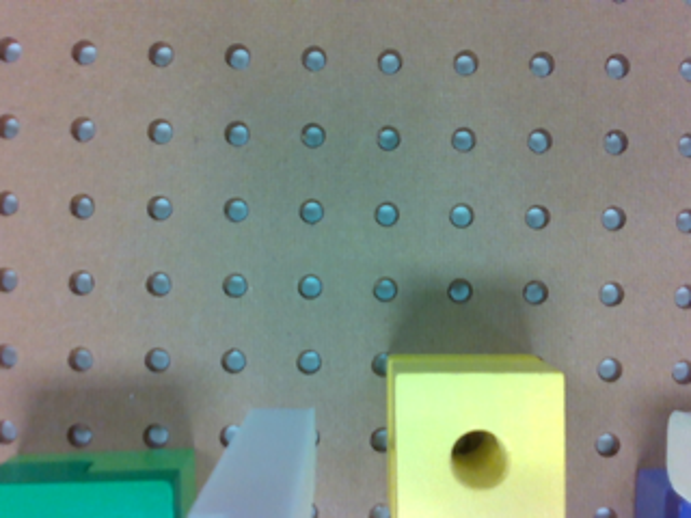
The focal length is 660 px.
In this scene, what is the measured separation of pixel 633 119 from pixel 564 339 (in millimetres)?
76

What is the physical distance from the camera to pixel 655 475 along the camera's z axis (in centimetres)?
21.5

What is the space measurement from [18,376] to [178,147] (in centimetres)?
9.1

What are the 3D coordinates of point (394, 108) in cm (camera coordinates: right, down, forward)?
(1.6, -4.9, 21.9)

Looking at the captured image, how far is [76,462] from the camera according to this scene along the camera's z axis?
0.208 metres

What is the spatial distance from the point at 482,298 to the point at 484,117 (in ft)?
0.197

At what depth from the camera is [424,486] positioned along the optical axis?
0.189m

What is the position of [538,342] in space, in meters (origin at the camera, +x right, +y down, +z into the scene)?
(0.063, 0.028, 0.220)

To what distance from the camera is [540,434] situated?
0.622 feet

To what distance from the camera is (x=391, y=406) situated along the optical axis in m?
0.201

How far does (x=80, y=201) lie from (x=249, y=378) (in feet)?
0.264

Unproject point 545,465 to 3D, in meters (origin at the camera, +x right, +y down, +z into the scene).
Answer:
(0.056, 0.059, 0.190)

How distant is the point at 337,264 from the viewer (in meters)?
0.219

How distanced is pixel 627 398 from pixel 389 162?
0.111 meters

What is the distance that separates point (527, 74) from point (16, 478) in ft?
0.663

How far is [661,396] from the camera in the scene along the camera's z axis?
0.221 m

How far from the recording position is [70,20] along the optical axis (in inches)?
8.60

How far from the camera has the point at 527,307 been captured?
22.0 centimetres
